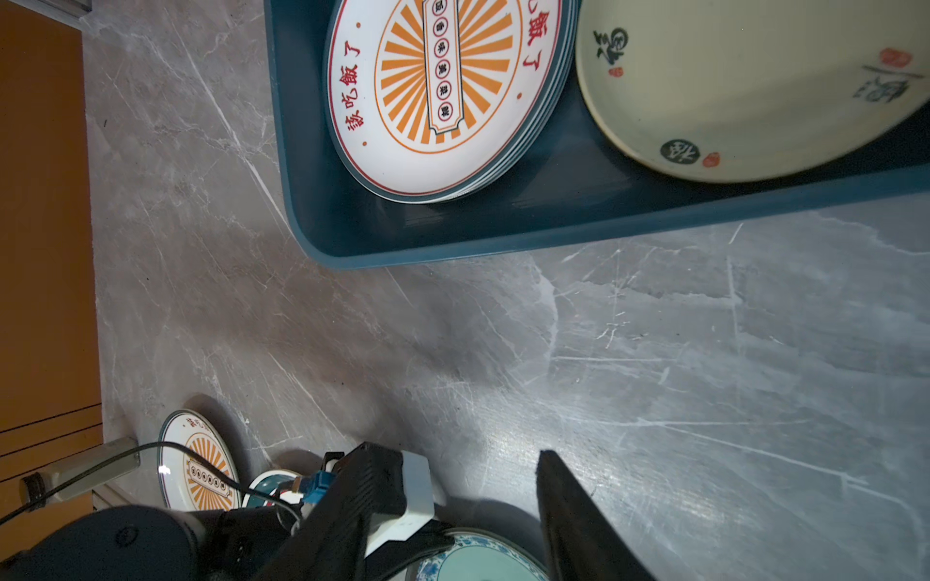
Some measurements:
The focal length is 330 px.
Prompt: I need the approach-axis distance from the fingertips to the dark teal plastic bin at (576,194). (Unit: mm) No need to be exact. Tell me briefly.
Response: The dark teal plastic bin at (576,194) is 142 mm ahead.

Prompt: Please check if the fingers are aligned to the dark teal plastic bin at (576,194) within 50 mm.
Response: No.

Prompt: For alignment with the blue patterned plate at (482,558), how much vertical motion in the tool frame does the gripper need (mm)? No need to be exact. Tell me briefly.
Response: The blue patterned plate at (482,558) is 206 mm down.

Prompt: How far is it, along the gripper's heading, from the fingertips to the blue patterned plate at (482,558) (mm)? No need to be exact. Tell me briefly.
Response: That'd be 74 mm.

Prompt: Compared with the jaws, is the blue patterned plate at (482,558) on the left or the right? Tell me briefly.
Response: right

